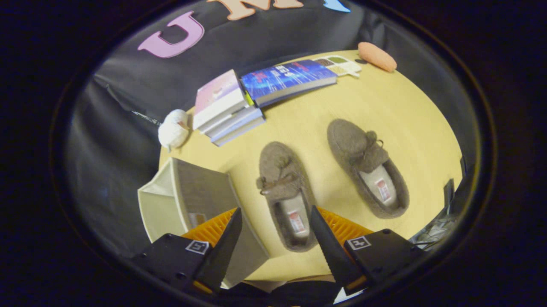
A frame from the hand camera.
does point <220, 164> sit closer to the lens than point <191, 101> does yes
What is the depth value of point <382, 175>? approx. 18.9 centimeters
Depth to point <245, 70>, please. approx. 56.9 centimeters
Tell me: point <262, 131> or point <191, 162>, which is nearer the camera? point <262, 131>
